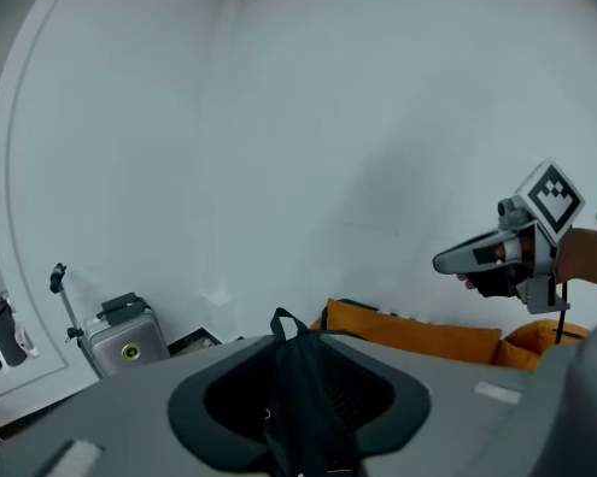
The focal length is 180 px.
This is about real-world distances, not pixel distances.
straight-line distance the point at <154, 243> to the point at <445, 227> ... 1.320 m
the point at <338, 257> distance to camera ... 0.692 m
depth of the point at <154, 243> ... 0.863 m
